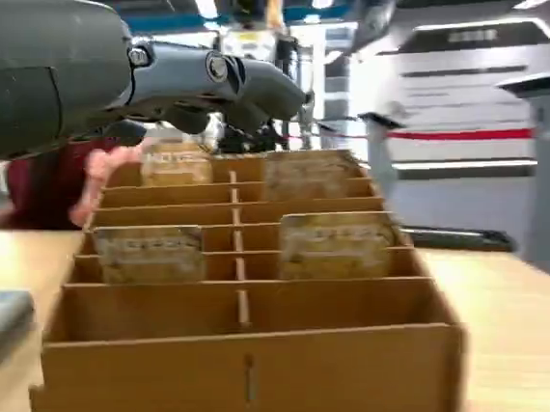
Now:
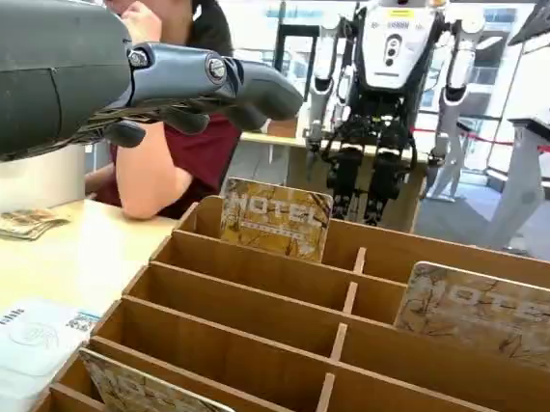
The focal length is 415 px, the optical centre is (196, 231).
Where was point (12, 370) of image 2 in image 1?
out of view
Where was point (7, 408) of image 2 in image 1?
out of view
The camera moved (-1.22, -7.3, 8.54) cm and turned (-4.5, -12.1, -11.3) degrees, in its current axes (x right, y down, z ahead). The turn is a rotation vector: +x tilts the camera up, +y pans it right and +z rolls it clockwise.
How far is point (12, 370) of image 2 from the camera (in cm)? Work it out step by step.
Match in image 1: out of view, so can't triangulate
Estimated depth: about 27.2 cm
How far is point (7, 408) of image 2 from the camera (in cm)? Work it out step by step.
Match in image 1: out of view, so can't triangulate
Estimated depth: about 24.3 cm
